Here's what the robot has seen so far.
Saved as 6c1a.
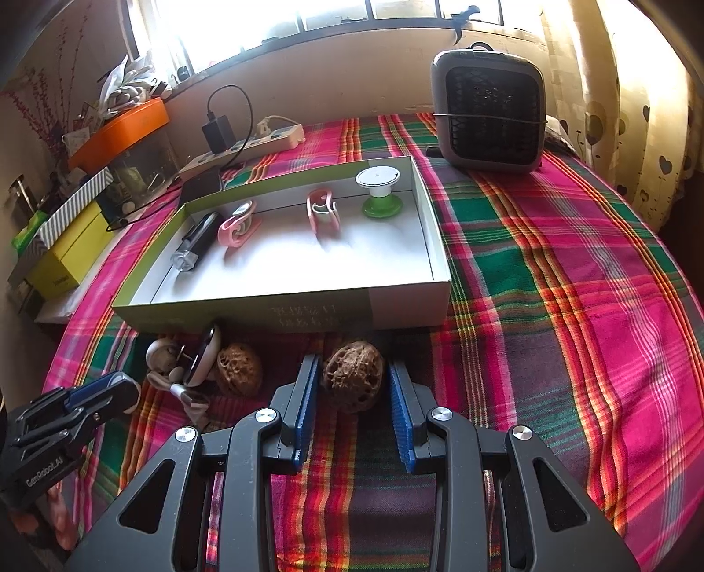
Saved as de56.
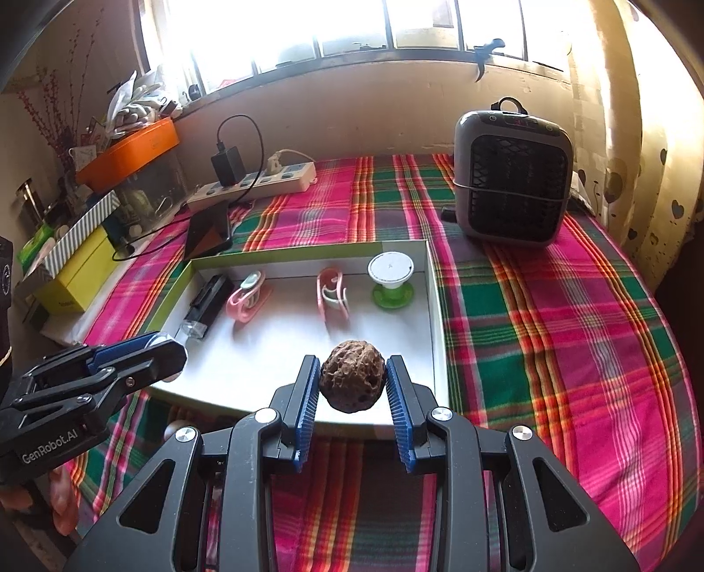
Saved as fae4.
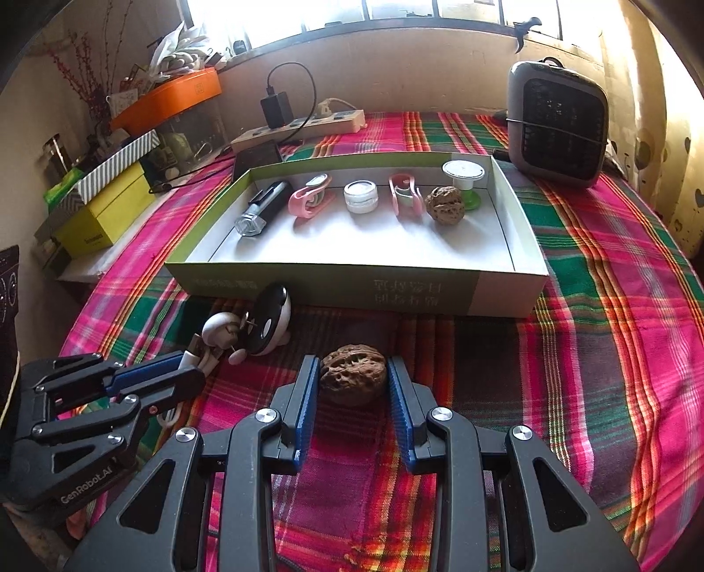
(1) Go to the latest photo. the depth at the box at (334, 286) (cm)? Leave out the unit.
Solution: 14.1
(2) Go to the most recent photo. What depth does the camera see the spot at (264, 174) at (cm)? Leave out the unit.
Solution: 25.2
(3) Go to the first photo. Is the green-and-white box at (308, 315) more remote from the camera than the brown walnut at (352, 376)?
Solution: yes
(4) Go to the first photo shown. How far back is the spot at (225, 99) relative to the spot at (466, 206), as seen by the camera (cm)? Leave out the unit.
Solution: 23.6
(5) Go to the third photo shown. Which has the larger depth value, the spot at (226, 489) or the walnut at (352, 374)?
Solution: walnut at (352, 374)
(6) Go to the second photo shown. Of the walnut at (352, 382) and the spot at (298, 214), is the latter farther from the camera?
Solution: yes
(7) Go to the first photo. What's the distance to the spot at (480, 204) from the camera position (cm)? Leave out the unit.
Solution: 20.4
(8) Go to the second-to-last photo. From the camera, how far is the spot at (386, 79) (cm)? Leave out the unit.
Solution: 38.6
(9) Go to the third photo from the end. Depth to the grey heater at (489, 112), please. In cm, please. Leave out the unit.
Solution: 18.7
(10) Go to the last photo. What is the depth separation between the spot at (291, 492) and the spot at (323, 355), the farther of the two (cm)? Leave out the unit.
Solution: 4.4
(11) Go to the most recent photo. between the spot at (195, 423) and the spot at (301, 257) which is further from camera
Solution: spot at (301, 257)
